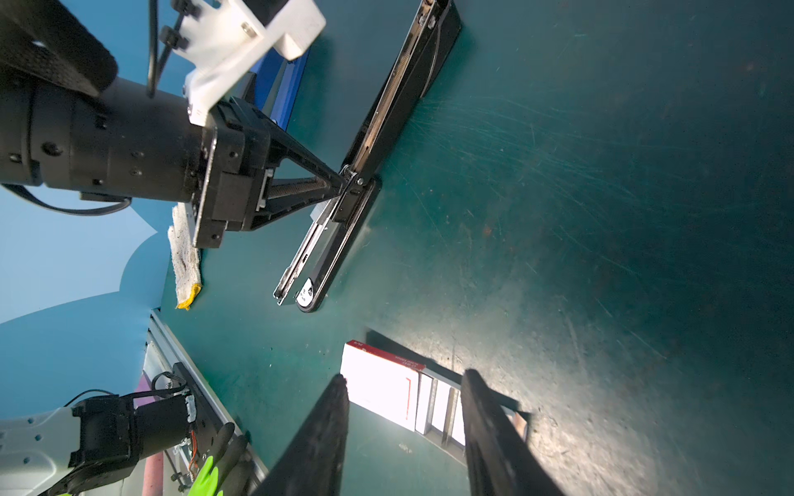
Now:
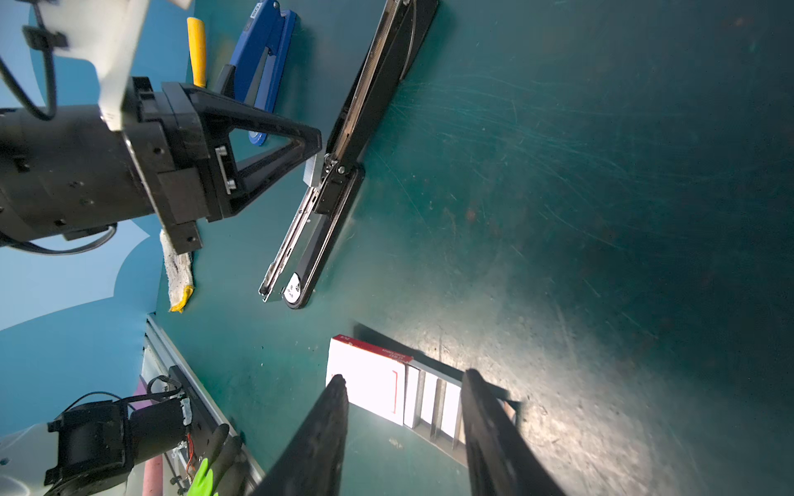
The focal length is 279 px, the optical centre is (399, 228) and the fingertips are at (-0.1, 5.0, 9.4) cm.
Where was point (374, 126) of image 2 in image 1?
[393, 140]
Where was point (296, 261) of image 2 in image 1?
[311, 266]
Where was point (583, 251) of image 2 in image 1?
[596, 272]
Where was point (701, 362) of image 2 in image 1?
[707, 384]
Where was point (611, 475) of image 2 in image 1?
[618, 486]
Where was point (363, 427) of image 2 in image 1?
[373, 431]
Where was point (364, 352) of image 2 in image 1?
[378, 359]
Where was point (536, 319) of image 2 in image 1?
[548, 334]
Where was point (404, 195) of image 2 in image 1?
[421, 208]
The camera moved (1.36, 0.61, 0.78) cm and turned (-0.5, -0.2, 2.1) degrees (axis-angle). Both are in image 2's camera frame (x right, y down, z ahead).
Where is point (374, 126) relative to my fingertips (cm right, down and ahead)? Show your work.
Same point in image 1: (393, 140)
Lens distortion: small
With the camera's turn undone = (393, 140) rotated by (0.5, 0.2, -2.1) degrees = (391, 138)
Parallax in x = 391 - 374 = 17 px
Pixels from centre = 391 - 399 = -8 px
Depth = (focal length * move right - pixels from centre * move ahead) / parallax = (279 * 1.36 - (-8) * 0.78) / 17 = (379.44 - (-6.24)) / 17 = 385.68 / 17 = 22.7 cm
Right of the camera: about -2.0 cm
Down from the camera: about -7.7 cm
Offset = (right, down, depth) - fingertips = (-2.0, -7.7, 22.7) - (-0.1, 5.0, 9.4) = (-1.9, -12.7, 13.3) cm
Between the fingers? no
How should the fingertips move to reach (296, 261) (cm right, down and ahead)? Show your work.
Same point in image 1: (311, 266)
Lens distortion: small
With the camera's turn undone = (311, 266) rotated by (0.5, 0.2, -2.1) degrees = (314, 267)
Parallax in x = 314 - 296 = 18 px
Pixels from centre = 314 - 399 = -85 px
Depth = (focal length * move right - pixels from centre * move ahead) / parallax = (279 * 1.36 - (-85) * 0.78) / 18 = (379.44 - (-66.3)) / 18 = 445.74 / 18 = 24.8 cm
Right of the camera: about -9.1 cm
Down from the camera: about 2.7 cm
Offset = (right, down, depth) - fingertips = (-9.1, 2.7, 24.8) - (-0.1, 5.0, 9.4) = (-9.0, -2.3, 15.4) cm
Between the fingers? no
